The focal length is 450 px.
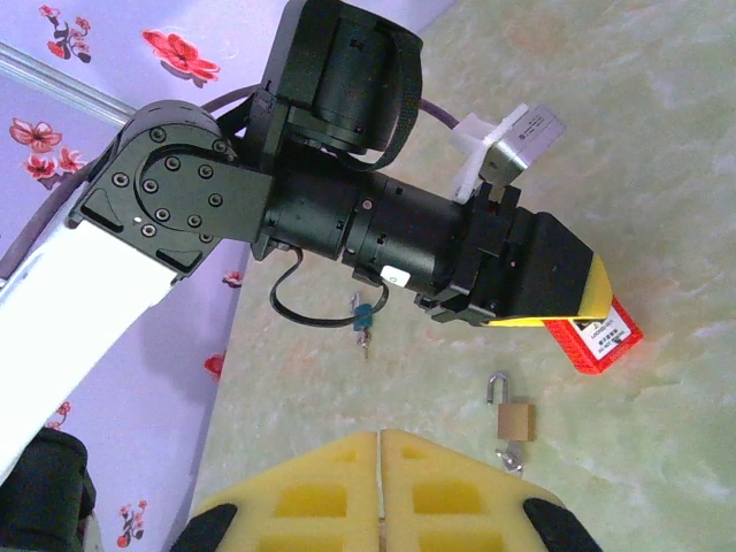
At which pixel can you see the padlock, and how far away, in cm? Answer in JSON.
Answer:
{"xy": [516, 418], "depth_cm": 30.4}

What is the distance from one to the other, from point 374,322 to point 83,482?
0.282 m

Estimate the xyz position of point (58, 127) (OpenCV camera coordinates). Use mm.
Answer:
(-548, -262, 775)

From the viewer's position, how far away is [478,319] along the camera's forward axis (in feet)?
0.788

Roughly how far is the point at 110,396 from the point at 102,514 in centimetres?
18.2

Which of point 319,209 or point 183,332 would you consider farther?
point 183,332

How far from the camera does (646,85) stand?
0.317 m

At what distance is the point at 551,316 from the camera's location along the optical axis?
0.741 feet

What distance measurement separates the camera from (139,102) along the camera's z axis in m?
0.821

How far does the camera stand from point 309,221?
9.19 inches

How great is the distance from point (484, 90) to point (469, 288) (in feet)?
1.066

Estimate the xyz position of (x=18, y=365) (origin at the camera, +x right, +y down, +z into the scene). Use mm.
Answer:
(-167, 42, 210)

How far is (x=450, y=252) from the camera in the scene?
0.235 m

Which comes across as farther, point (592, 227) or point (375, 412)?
point (375, 412)

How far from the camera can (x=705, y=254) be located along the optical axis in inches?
10.00

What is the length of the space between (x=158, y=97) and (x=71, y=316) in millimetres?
728

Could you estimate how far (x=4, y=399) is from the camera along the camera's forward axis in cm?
21.4

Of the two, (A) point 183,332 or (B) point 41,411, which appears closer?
(B) point 41,411
